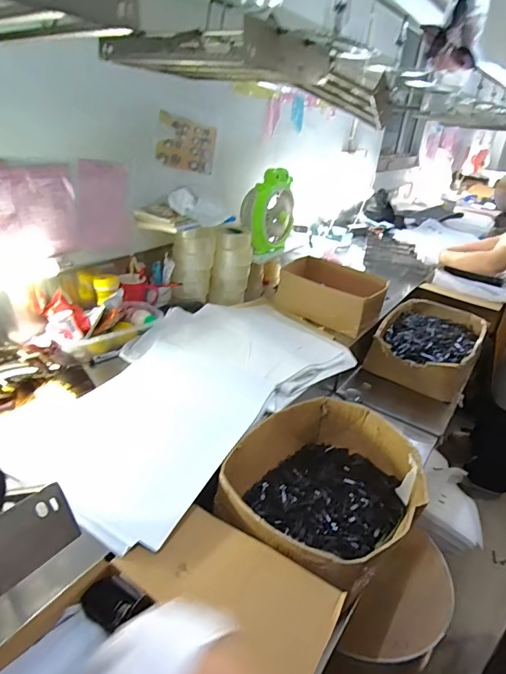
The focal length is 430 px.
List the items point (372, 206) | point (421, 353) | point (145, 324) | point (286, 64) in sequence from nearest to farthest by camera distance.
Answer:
point (286, 64) → point (145, 324) → point (421, 353) → point (372, 206)

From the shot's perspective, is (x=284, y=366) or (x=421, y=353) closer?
(x=284, y=366)

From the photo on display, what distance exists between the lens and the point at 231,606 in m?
0.545

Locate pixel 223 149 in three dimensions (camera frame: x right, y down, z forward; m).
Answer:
(-0.098, -0.628, 1.452)

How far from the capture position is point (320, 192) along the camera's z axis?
2.110 metres

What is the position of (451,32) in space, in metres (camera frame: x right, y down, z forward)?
(0.406, -0.624, 0.887)

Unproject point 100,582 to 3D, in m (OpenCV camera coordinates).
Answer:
(-0.202, 0.326, 0.573)

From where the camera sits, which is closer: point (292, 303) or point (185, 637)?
point (185, 637)

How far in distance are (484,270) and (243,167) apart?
93.9 centimetres

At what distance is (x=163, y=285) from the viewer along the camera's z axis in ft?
4.069

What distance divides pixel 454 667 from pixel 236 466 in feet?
3.754

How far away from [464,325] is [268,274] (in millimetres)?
702

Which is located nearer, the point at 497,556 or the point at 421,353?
the point at 421,353

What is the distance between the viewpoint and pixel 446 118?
7.268 feet

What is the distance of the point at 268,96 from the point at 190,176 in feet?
1.578

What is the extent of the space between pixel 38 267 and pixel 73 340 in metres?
0.218

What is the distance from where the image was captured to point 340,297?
1239 millimetres

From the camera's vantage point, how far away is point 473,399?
2249 millimetres

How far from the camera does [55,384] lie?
89.5cm

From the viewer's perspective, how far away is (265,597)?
565 mm

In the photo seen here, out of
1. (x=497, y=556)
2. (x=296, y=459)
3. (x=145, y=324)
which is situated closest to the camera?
(x=296, y=459)

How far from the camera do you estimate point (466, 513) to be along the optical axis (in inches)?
51.12

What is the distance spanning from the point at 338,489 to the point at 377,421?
0.168 meters
